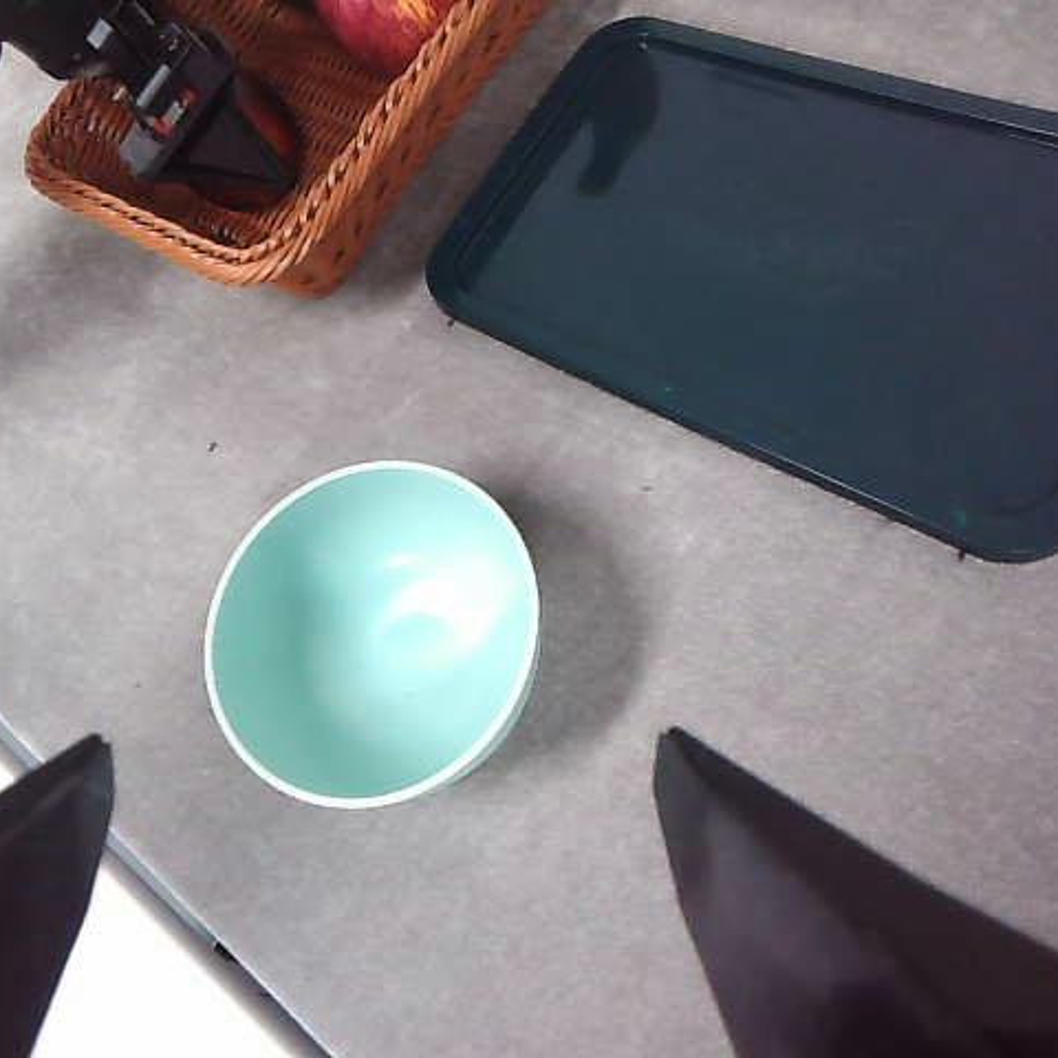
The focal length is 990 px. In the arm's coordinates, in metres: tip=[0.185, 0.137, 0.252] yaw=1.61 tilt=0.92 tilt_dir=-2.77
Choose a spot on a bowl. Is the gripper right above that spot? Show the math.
Bowl: at (371, 631)
Spot straight below the gripper: (674, 938)
Gap right in the picture ≈ -0.099 m
Gap up in the picture ≈ 0.112 m
Picture right, in the arm's axes = (cos(yaw), sin(yaw)) = (cos(1.61), sin(1.61)) = (-0.039, 0.999)
Picture up, in the arm's axes = (-sin(yaw), cos(yaw)) = (-0.999, -0.039)
Move = gap right * picture right + gap up * picture up = -0.099 * (-0.039, 0.999) + 0.112 * (-0.999, -0.039) = (-0.108, -0.103) m
Target = tip + move = (0.185, 0.137) + (-0.108, -0.103) = (0.077, 0.034) m
Distance to move = sqrt((-0.108)^2 + (-0.103)^2) = 0.149 m
Lined up (within 0.02 m)? 0.149 >= 0.02, so no
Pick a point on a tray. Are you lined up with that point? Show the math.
Tray: at (807, 245)
Spot straight below the gripper: (674, 938)
Gap right in the picture ≈ 0.082 m
Gap up in the picture ≈ 0.240 m
Picture right, in the arm's axes = (cos(yaw), sin(yaw)) = (cos(1.61), sin(1.61)) = (-0.039, 0.999)
Picture up, in the arm's axes = (-sin(yaw), cos(yaw)) = (-0.999, -0.039)
Move = gap right * picture right + gap up * picture up = 0.082 * (-0.039, 0.999) + 0.240 * (-0.999, -0.039) = (-0.243, 0.073) m
Target = tip + move = (0.185, 0.137) + (-0.243, 0.073) = (-0.058, 0.210) m
Distance to move = sqrt((-0.243)^2 + 0.073^2) = 0.254 m
Lined up (within 0.02 m)? 0.254 >= 0.02, so no
